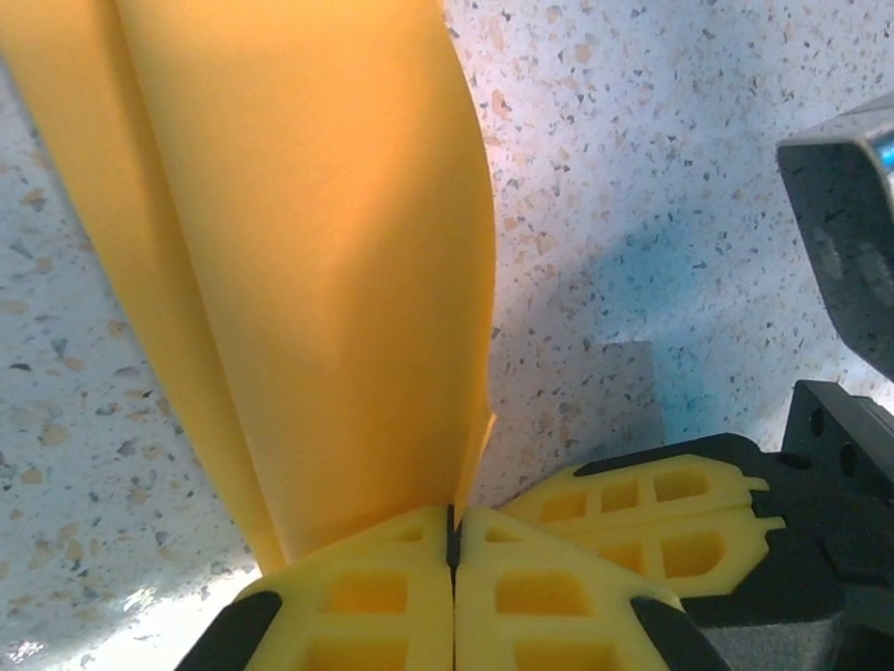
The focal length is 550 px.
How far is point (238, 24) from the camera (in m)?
0.076
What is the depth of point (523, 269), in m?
0.117
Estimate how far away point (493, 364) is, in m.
0.117
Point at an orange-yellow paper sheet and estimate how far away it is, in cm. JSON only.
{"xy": [305, 133], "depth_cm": 8.2}
